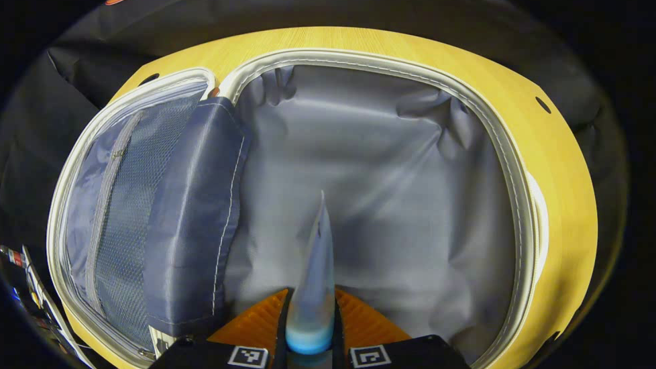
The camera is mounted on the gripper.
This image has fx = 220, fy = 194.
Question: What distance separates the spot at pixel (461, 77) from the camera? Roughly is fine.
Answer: 26 centimeters

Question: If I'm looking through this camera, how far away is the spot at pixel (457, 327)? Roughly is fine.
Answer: 10 centimeters

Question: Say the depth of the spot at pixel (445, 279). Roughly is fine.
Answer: 13 centimeters

